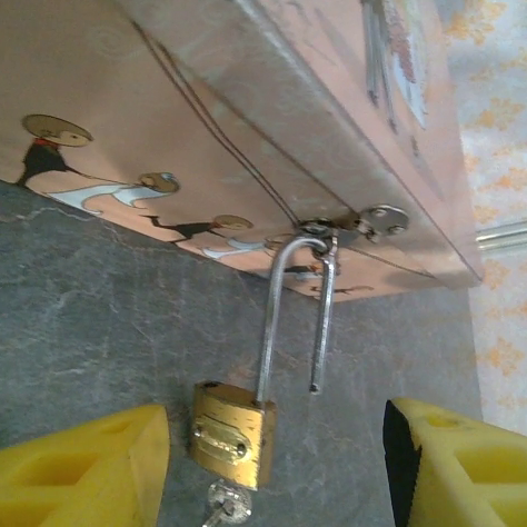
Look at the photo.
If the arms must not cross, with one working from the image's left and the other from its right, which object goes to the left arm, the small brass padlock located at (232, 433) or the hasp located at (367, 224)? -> the small brass padlock
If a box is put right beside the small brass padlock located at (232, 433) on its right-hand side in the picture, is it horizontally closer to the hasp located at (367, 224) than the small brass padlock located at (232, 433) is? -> yes
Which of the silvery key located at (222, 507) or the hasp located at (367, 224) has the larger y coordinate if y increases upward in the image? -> the hasp
